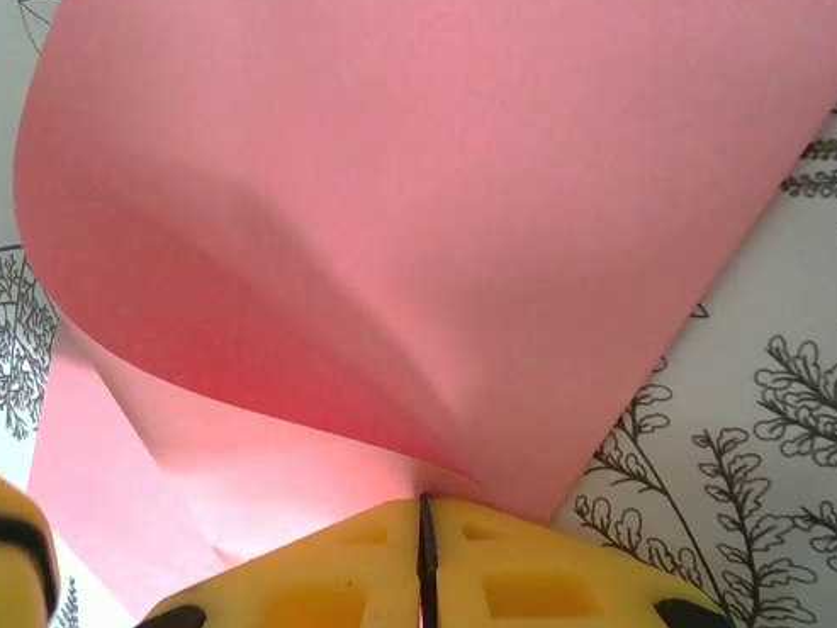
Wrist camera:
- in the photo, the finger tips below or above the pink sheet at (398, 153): Below
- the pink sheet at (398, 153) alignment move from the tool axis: Left 0.004 metres; up 0.050 metres
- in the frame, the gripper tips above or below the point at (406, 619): Above
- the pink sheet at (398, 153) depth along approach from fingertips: 0.013 metres
